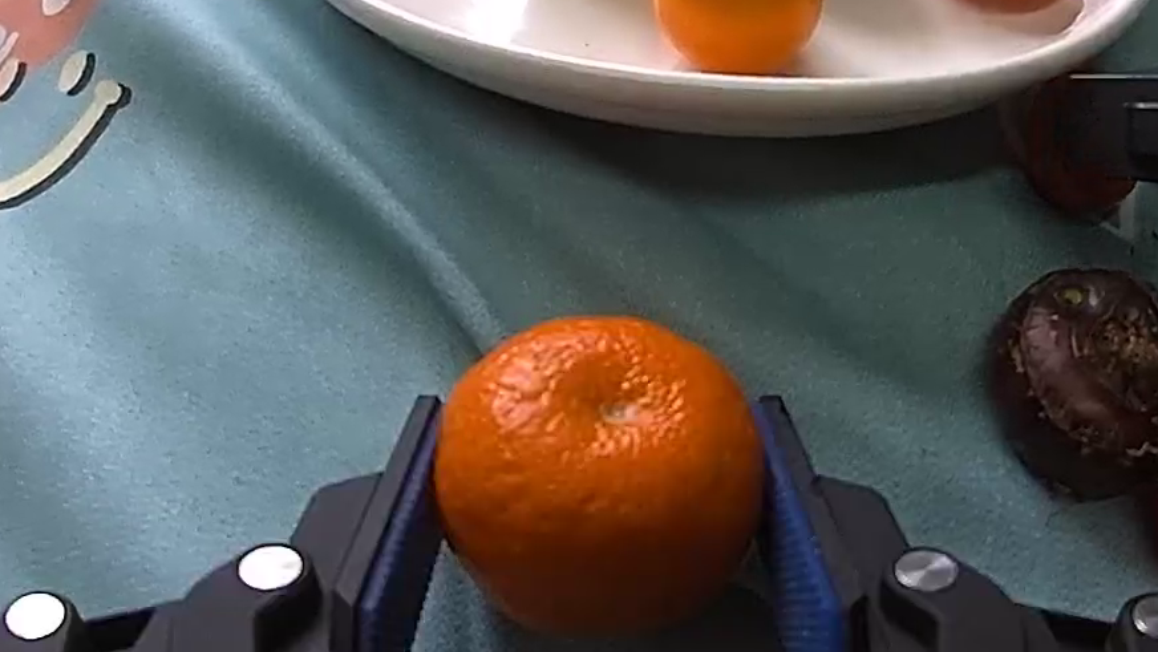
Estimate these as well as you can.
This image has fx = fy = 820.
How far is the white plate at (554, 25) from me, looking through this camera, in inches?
Roughly 8 in from the viewpoint.
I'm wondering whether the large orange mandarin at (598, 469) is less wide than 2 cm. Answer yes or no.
no
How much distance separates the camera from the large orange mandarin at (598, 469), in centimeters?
9 cm or so.
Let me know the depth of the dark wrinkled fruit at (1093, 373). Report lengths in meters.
Roughly 0.11 m.
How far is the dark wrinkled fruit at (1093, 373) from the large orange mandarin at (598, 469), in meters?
My estimate is 0.08 m.
